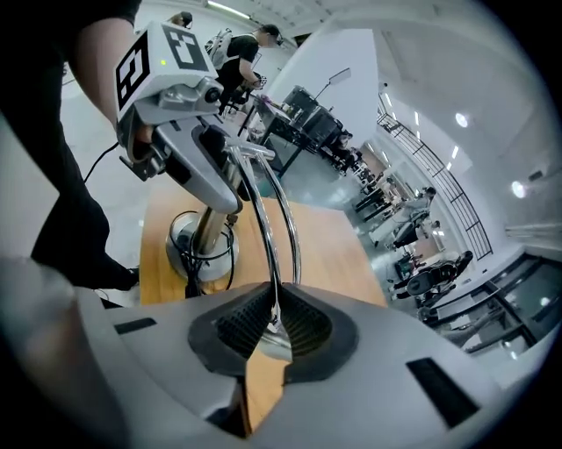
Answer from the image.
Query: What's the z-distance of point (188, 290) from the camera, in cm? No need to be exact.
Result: 19
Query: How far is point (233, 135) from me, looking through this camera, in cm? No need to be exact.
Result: 14
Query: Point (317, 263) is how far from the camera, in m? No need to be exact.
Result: 0.46
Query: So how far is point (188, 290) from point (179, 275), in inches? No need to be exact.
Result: 2
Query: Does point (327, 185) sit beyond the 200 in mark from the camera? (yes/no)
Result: No
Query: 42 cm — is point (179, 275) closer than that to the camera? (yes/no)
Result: Yes
